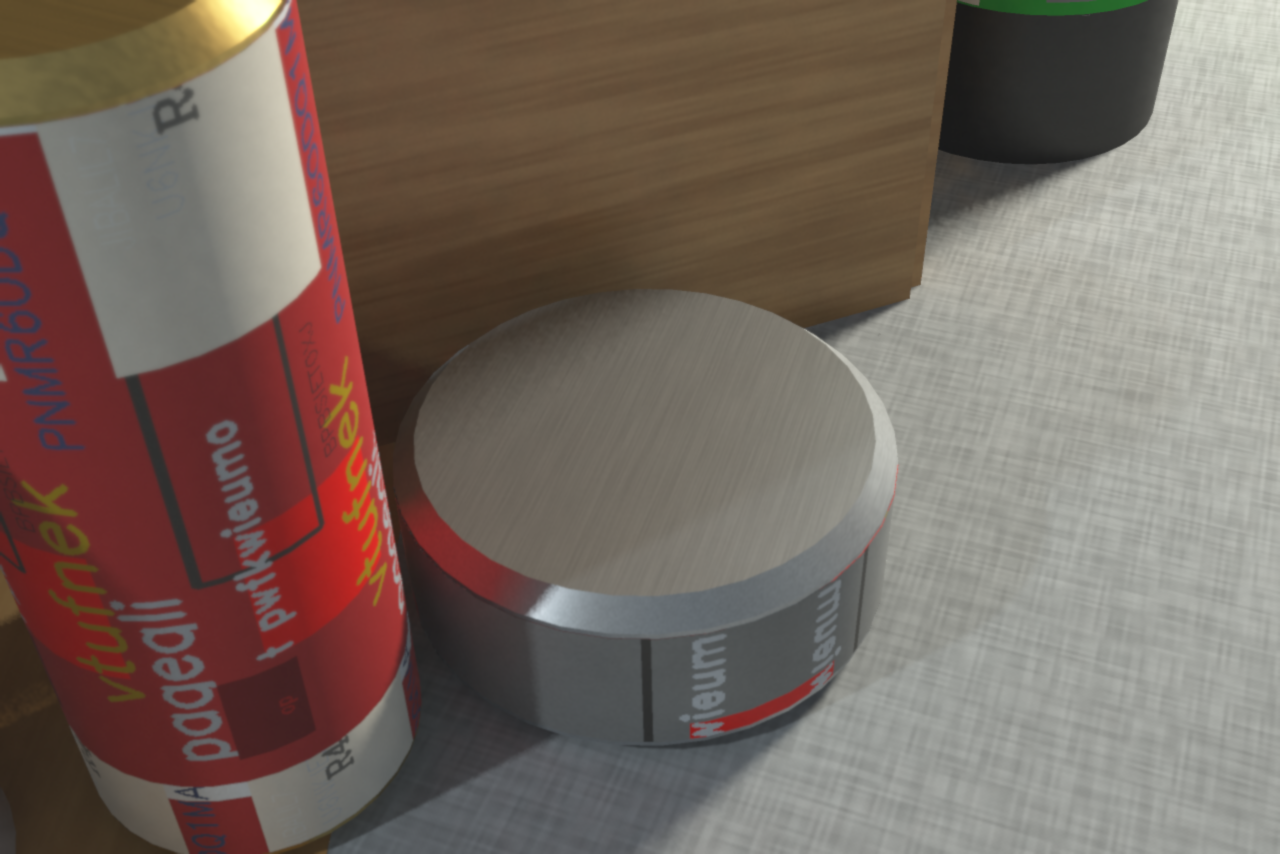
Need to know how much deeper the surface at <766, 192> is than the surface at <870, 443>. In millimetres, please. Answer: 53 mm
Need to know how much deeper the surface at <942, 211> is than the surface at <766, 182>. In millimetres, please. Answer: 62 mm
Need to know how much deeper the surface at <525, 345> is than the surface at <67, 318>. In millimetres, please. Answer: 110 mm
Camera distance of the can seen at <646, 514> in millimetres? Answer: 237 mm
Estimate the real-world distance between the surface at <766, 192> and the surface at <942, 211>. In millimetres, please. Answer: 77 mm
